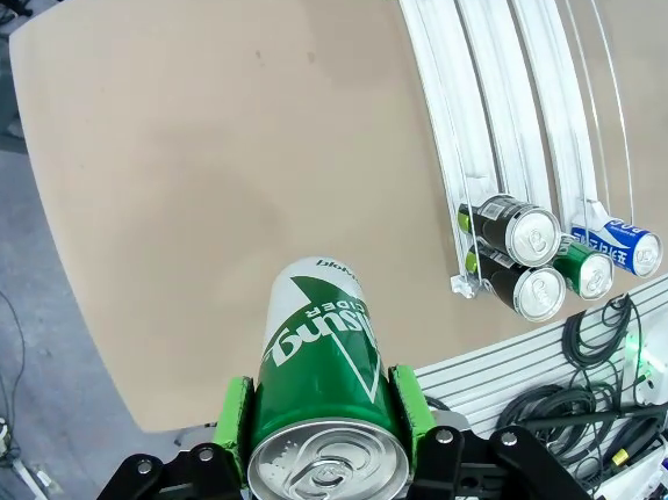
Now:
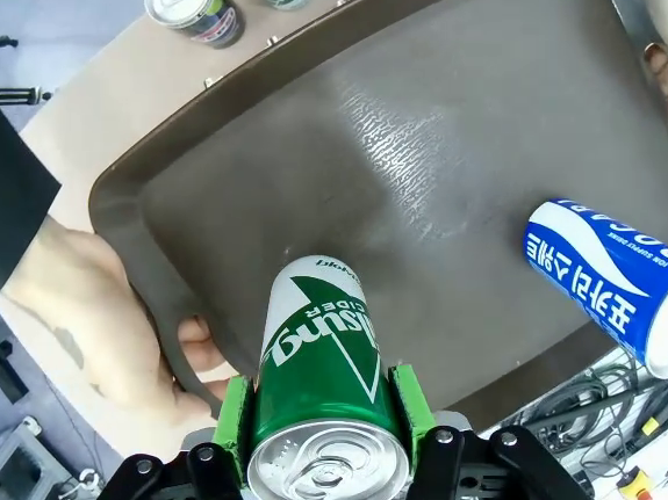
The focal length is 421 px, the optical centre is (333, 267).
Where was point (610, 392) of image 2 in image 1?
[597, 408]
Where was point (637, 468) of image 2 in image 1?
[603, 497]
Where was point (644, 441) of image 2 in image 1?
[612, 471]
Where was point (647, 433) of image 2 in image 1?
[617, 463]
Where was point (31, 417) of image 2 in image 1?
out of view
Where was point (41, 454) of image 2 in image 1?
out of view
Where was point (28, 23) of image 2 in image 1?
out of view
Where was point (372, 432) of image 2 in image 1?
moved
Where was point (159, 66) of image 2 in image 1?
out of view
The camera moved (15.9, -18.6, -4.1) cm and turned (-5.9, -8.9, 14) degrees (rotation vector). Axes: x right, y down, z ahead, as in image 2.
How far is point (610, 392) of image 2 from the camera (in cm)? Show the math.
In image 1: (597, 408)
Lens distortion: too large to triangulate
Depth by eye ≈ 72.3 cm
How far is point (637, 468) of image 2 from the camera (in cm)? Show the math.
In image 1: (603, 497)
Lens distortion: too large to triangulate
Depth by eye ≈ 75.4 cm
